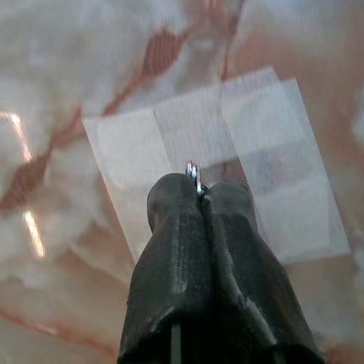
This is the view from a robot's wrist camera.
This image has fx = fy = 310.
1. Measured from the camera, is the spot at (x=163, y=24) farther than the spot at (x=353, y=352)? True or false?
false
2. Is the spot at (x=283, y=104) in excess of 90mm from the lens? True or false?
true
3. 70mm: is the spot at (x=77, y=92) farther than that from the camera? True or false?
true
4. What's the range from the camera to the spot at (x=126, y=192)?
~153mm
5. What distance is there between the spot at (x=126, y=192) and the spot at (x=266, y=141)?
~72mm
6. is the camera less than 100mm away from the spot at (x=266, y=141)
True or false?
false
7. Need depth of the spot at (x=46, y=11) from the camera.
~139mm
